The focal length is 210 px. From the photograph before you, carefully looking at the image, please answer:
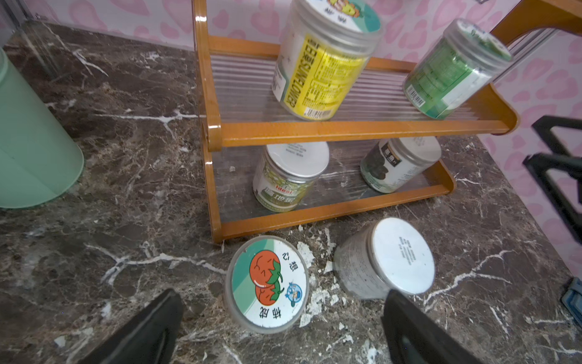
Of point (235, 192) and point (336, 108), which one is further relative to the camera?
point (235, 192)

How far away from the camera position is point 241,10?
0.427 metres

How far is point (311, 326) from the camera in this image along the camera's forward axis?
0.906 ft

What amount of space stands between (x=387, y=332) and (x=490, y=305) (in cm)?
43.9

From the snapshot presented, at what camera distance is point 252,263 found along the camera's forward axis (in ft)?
0.678

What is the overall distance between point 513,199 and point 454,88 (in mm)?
484

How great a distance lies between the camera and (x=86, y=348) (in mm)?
200

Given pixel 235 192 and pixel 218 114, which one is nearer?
pixel 218 114

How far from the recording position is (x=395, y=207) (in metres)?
0.421

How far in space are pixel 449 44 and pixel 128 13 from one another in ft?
1.855

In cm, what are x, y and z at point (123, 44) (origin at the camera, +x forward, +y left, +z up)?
(40.1, 33.4, 25.6)

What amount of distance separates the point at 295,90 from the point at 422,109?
20.9 centimetres

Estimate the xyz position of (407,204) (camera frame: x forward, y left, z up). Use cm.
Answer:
(43.6, -23.4, -4.2)

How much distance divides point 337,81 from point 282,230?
0.213 metres

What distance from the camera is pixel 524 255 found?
0.475 metres

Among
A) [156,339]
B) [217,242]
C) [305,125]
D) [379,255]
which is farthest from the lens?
[217,242]

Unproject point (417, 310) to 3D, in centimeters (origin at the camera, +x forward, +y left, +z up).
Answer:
(8.1, -4.7, -4.5)

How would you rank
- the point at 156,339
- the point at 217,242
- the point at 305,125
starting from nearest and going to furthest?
the point at 156,339 < the point at 305,125 < the point at 217,242

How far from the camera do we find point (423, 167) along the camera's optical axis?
341 millimetres

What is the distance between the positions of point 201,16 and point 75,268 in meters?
0.285

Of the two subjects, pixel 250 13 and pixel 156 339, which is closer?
pixel 156 339

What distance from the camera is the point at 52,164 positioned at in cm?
22.8

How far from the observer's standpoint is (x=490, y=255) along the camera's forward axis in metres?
0.443
